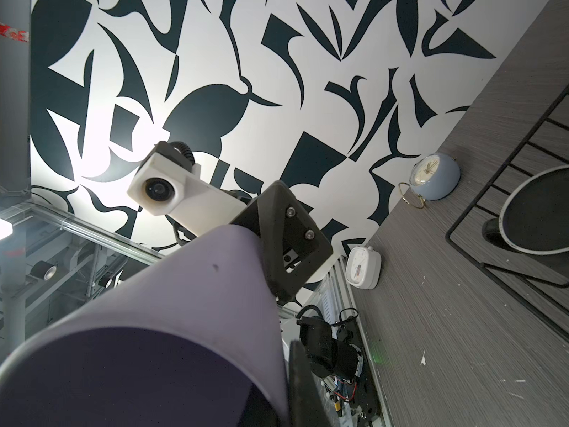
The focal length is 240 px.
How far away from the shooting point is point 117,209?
0.722m

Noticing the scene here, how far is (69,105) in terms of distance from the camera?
60.1 cm

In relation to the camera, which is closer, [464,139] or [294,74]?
[464,139]

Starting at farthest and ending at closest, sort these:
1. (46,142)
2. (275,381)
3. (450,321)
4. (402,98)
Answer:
(46,142), (402,98), (450,321), (275,381)

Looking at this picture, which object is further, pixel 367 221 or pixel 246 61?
pixel 367 221

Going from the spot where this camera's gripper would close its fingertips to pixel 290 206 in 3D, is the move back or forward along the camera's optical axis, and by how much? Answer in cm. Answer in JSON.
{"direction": "forward", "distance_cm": 6.7}

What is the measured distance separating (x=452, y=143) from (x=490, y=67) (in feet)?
0.657

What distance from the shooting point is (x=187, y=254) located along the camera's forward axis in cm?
9.8

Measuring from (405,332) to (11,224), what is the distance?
3.442 ft

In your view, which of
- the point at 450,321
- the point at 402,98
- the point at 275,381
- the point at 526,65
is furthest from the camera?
the point at 402,98

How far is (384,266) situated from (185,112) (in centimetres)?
60.5

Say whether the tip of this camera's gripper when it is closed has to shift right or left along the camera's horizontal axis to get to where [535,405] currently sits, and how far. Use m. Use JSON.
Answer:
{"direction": "right", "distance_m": 0.269}

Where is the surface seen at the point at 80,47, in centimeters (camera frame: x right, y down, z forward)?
(-46.8, -35.8, 54.9)

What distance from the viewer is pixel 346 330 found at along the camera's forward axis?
22.40 inches

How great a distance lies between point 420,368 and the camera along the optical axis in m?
0.382

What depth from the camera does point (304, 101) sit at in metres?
0.591

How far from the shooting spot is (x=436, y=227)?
1.544ft

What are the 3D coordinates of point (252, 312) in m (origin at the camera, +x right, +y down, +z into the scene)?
(-0.011, 0.032, 0.081)

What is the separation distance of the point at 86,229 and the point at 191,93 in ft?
1.712

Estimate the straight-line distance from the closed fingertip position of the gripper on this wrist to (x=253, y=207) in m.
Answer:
0.107

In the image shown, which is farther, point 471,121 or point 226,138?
point 226,138

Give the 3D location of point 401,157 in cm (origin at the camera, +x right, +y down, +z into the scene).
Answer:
(31.5, -13.9, 64.4)

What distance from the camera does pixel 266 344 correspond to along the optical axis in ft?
0.239

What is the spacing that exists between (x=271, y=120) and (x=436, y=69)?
1.307ft

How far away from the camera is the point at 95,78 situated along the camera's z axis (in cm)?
57.5

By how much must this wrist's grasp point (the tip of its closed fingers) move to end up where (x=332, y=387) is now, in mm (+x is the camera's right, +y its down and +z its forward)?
(102, 287, 397)

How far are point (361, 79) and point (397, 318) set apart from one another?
50.2 centimetres
